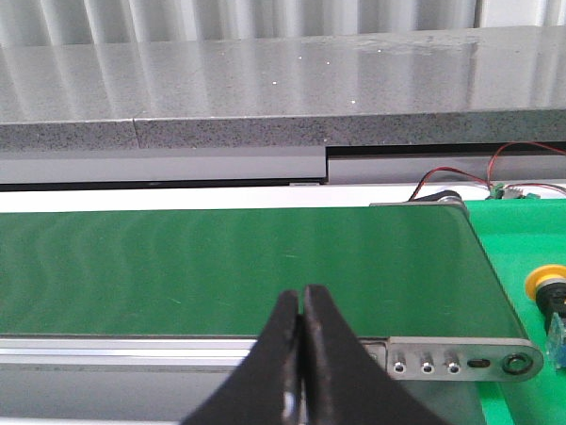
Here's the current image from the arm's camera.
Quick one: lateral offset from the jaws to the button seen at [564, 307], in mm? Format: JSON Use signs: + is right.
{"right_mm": 181}
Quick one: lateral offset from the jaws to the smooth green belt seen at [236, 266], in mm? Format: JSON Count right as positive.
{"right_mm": -47}
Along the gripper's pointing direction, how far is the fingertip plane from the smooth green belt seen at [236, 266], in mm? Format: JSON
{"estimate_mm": 189}
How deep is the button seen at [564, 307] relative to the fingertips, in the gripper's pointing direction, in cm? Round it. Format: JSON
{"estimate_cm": 18}
